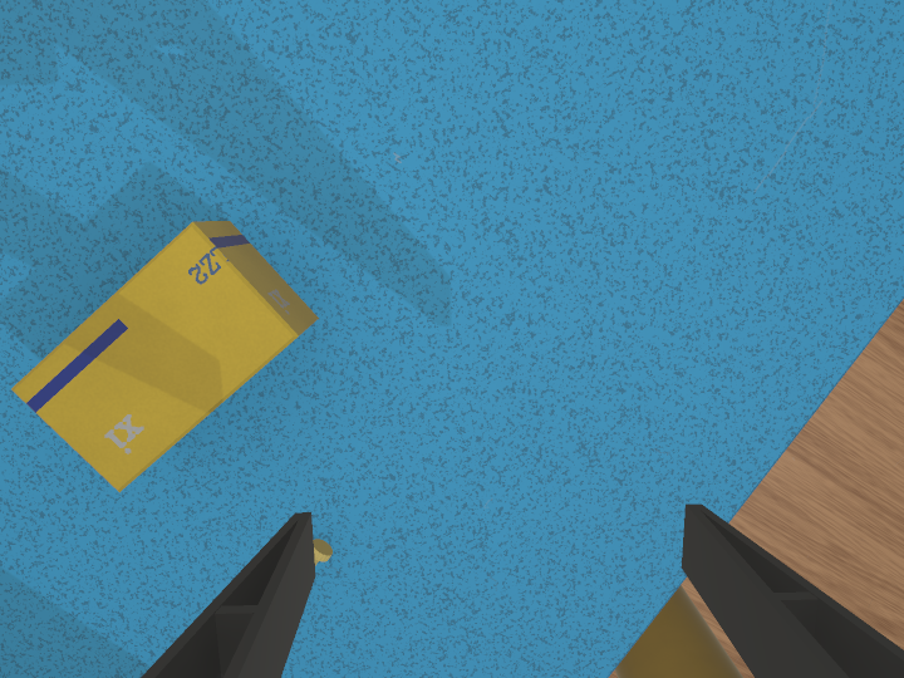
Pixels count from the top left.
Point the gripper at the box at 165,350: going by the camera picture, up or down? up
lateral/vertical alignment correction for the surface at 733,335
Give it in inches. 3.0 in right, 1.1 in up
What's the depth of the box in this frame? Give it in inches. about 5.9 in
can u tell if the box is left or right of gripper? left
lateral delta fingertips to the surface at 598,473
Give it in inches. 1.5 in right
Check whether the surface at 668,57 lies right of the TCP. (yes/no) yes
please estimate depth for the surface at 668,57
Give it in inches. about 6.6 in
